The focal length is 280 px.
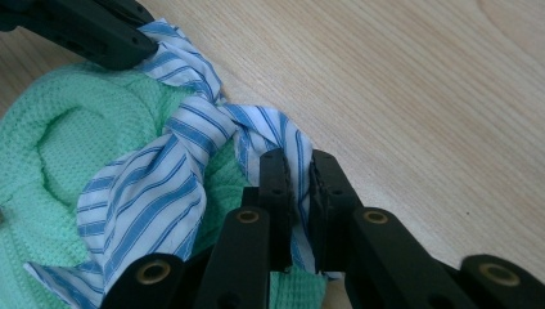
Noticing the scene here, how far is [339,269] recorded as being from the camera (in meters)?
0.076

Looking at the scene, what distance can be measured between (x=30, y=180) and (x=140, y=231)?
61 mm

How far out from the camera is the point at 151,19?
0.115 meters

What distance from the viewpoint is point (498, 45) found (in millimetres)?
119

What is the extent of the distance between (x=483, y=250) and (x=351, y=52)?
96 mm

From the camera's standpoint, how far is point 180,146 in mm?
80

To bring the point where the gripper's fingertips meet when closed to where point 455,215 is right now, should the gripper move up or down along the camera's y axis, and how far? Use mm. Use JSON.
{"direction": "down", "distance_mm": 17}

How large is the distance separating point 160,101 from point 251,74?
47 mm

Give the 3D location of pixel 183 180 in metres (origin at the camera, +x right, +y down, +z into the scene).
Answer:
(-0.025, 0.007, 0.078)

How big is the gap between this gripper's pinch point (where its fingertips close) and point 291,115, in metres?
0.026

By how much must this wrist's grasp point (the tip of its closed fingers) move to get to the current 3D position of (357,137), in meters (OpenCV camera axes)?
(0.027, -0.014, 0.005)

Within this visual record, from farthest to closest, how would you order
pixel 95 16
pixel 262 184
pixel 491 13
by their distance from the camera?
pixel 491 13 → pixel 95 16 → pixel 262 184

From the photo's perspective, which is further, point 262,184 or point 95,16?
point 95,16

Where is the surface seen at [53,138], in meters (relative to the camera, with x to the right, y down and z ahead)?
(-0.083, -0.006, 0.105)

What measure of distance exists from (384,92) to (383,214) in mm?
68

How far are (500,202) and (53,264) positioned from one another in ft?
0.536

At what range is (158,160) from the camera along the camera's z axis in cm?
8.1

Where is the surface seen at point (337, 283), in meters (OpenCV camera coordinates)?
(0.021, 0.042, 0.089)

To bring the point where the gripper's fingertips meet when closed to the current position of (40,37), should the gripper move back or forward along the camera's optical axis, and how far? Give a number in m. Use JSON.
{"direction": "forward", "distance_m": 0.031}

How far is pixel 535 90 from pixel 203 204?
0.454 ft

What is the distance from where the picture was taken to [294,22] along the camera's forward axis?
0.429ft

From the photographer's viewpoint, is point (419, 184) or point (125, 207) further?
point (419, 184)

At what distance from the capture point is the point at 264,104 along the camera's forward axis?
124 millimetres

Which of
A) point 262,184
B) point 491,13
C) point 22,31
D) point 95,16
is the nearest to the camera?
point 262,184

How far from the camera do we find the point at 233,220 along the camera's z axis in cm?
6.5

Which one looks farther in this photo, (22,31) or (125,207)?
(22,31)

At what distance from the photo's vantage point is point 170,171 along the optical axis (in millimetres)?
79
